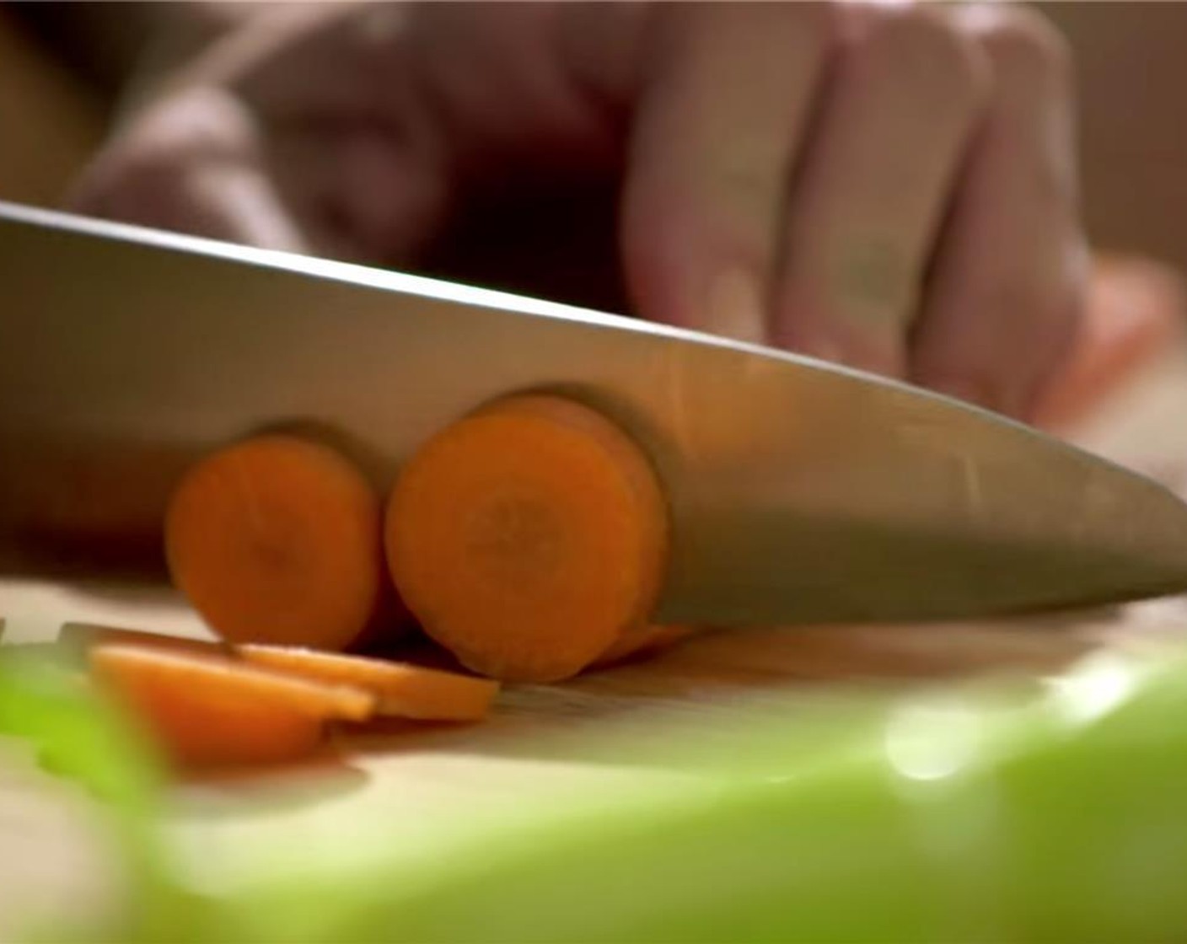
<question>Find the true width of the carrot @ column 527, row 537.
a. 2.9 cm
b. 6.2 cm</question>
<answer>a.</answer>
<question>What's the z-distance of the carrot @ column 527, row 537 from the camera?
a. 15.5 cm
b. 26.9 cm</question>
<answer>b.</answer>
